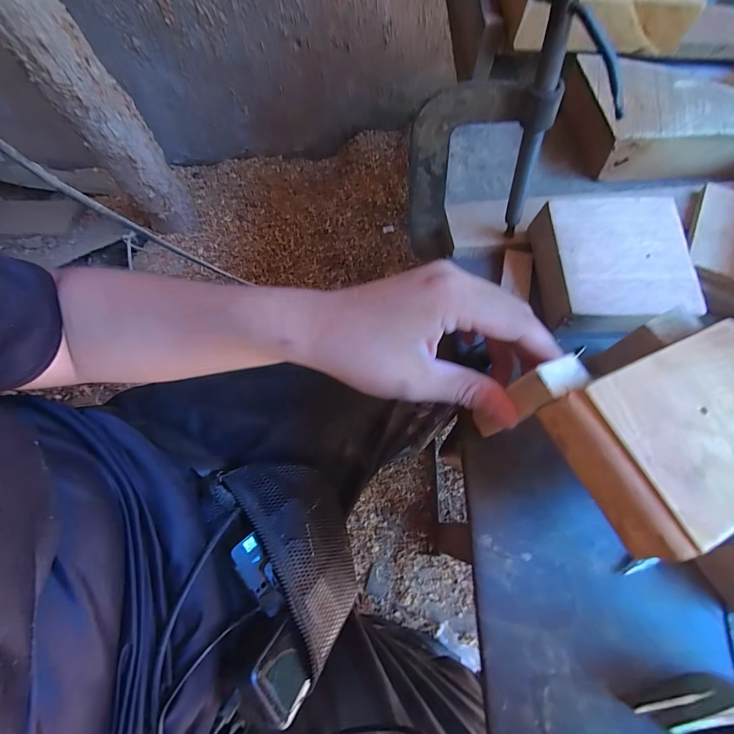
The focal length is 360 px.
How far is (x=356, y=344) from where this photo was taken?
7.42 inches

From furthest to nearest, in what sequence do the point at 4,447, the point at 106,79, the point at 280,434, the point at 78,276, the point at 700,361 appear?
1. the point at 106,79
2. the point at 280,434
3. the point at 78,276
4. the point at 4,447
5. the point at 700,361

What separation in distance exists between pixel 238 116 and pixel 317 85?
27.0 cm

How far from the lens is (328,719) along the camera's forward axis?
319 millimetres

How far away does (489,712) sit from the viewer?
18.1 cm

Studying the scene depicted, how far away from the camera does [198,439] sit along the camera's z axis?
1.174ft

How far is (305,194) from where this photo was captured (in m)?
1.16

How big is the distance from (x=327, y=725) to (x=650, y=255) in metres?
0.46

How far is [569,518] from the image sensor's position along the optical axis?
0.21 metres

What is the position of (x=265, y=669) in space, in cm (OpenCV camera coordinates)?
(-8.0, 23.8, 28.3)

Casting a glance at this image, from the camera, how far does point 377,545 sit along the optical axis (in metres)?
0.85

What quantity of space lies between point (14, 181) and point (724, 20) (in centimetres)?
171.8

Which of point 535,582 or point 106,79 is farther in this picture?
point 106,79

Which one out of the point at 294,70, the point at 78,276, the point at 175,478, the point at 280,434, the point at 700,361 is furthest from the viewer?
the point at 294,70

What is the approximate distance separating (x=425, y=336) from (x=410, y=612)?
2.717 ft

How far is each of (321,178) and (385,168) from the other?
220 millimetres

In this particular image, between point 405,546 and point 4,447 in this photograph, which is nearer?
point 4,447

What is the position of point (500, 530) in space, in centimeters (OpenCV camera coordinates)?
(7.9, 9.7, 21.4)

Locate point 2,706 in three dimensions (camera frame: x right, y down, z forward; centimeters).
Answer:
(-16.2, 15.1, 16.0)

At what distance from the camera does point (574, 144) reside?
1.039 feet

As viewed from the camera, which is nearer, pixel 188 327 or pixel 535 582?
pixel 535 582

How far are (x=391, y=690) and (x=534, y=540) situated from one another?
0.27 metres

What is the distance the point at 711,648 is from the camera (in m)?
0.19
